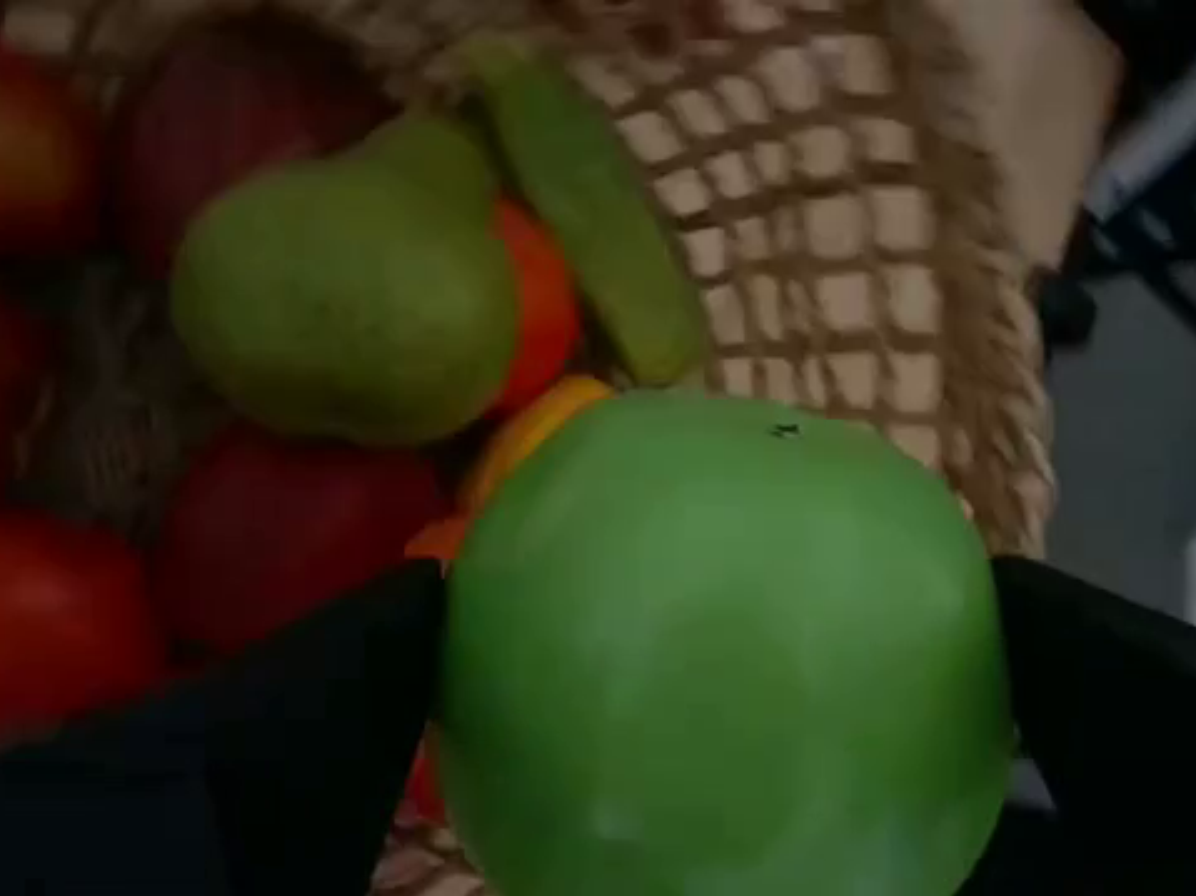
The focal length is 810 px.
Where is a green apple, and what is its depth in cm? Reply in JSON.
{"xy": [717, 635], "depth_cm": 8.2}
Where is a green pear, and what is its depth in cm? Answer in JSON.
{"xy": [345, 295], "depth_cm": 18.7}
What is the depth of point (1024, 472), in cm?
21.3
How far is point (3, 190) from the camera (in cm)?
20.8
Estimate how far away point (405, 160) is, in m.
0.211
